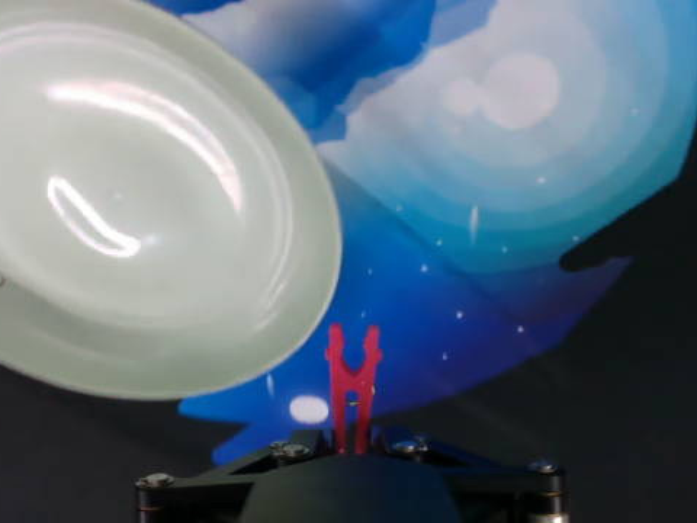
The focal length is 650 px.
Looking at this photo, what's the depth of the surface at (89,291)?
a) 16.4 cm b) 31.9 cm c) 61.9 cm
b) 31.9 cm
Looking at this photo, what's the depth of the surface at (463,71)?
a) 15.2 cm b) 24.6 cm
b) 24.6 cm
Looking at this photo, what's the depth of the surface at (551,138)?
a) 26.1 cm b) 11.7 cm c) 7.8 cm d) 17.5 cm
a) 26.1 cm
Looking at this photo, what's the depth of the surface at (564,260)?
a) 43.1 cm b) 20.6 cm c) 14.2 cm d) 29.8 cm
d) 29.8 cm
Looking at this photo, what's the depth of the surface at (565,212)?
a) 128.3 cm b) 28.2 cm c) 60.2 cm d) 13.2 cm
b) 28.2 cm
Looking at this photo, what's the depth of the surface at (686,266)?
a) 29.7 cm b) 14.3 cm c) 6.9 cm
a) 29.7 cm
